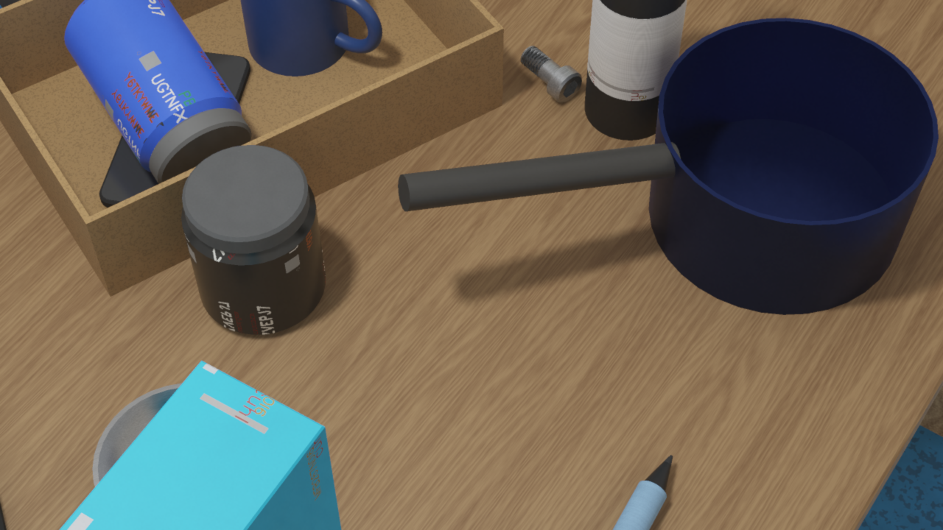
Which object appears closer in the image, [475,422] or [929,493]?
[475,422]

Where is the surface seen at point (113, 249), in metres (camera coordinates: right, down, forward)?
(-0.221, -0.010, 0.948)

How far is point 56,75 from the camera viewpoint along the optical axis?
3.576ft

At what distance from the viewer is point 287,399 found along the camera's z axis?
3.059 feet

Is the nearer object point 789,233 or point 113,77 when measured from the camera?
point 789,233

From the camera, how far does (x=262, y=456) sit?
545 millimetres

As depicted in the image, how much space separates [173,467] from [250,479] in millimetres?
28

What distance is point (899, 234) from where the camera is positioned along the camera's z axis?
37.38 inches

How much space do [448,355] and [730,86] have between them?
269mm

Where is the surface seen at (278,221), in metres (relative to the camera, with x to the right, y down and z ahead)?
(-0.111, -0.025, 0.889)

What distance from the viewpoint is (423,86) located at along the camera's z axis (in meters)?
1.010

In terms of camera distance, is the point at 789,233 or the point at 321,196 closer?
the point at 789,233

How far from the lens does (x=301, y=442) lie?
1.800ft

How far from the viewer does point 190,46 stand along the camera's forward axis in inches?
39.12

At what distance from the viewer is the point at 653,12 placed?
95.9cm

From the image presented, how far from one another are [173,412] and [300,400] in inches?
14.82

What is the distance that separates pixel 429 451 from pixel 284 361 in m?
0.111
